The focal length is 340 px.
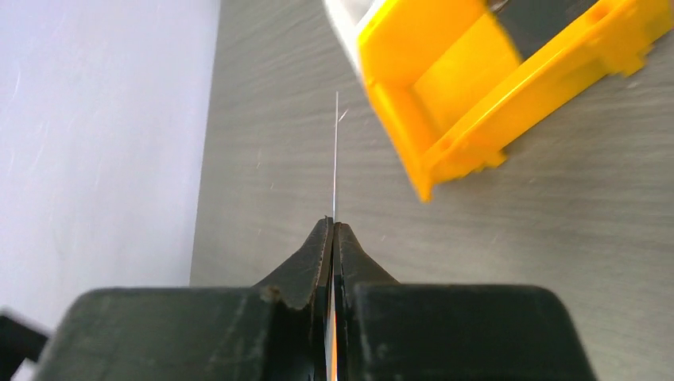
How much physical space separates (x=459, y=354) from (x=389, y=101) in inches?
10.76

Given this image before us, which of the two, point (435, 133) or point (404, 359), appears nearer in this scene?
point (404, 359)

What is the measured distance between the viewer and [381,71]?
28.4 cm

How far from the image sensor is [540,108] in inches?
8.05

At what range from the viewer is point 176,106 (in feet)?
2.393

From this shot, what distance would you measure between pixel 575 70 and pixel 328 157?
0.261m

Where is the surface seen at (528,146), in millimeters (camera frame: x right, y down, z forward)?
(131, -32, 236)

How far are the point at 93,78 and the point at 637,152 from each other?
784 millimetres

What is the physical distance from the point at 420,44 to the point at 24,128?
2.184 ft

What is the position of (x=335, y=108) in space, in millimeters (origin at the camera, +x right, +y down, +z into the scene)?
(-5, -97, 400)

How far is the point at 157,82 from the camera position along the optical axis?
2.306 ft

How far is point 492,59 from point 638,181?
0.412 feet

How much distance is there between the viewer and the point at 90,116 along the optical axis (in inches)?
24.80

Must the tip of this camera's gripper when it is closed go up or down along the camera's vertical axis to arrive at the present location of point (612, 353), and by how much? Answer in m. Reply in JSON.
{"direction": "down", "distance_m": 0.075}

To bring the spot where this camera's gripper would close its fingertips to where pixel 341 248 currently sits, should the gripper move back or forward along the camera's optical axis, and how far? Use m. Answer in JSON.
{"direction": "back", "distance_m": 0.039}

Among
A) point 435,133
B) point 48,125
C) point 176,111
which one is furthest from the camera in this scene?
point 176,111

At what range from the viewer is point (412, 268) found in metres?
0.300

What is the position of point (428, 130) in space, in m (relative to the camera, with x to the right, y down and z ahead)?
(0.074, -0.051, 0.287)

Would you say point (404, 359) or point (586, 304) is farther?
point (586, 304)

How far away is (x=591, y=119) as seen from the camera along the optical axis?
210mm

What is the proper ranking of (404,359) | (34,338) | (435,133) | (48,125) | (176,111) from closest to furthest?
(404,359), (435,133), (34,338), (48,125), (176,111)

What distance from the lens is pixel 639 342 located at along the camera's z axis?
0.610ft

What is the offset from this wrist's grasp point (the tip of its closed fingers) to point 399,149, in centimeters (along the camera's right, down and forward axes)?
(5.1, -5.0, 12.2)

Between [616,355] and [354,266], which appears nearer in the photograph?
[354,266]

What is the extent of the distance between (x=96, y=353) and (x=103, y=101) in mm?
767

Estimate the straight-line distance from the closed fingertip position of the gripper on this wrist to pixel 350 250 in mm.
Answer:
42

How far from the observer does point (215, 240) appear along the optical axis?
2.056ft
